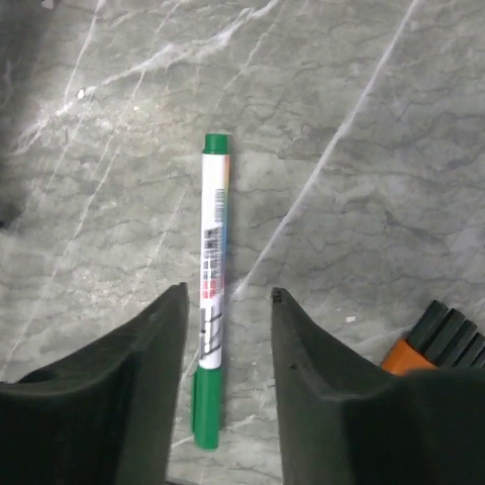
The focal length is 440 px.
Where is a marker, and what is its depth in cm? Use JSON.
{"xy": [213, 159], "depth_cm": 17.5}
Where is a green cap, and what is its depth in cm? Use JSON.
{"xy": [208, 376], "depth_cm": 19.6}
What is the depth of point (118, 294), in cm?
19.8
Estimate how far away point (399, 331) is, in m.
0.195
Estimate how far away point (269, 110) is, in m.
0.176
